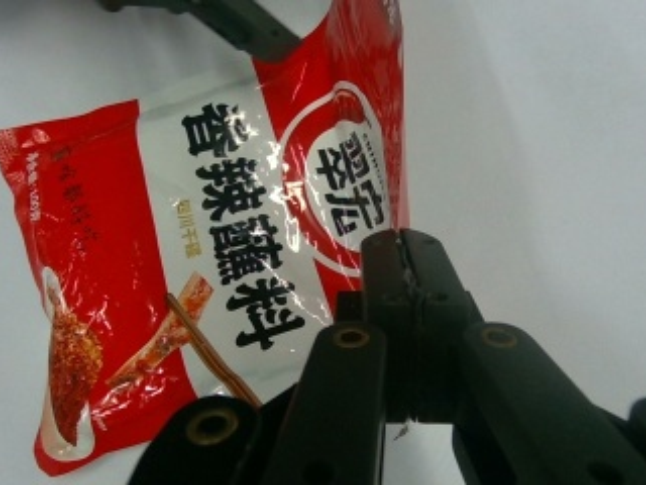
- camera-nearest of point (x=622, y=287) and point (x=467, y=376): Point (x=467, y=376).
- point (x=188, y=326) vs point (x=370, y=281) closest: Point (x=370, y=281).
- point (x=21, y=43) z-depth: 24.6 cm.
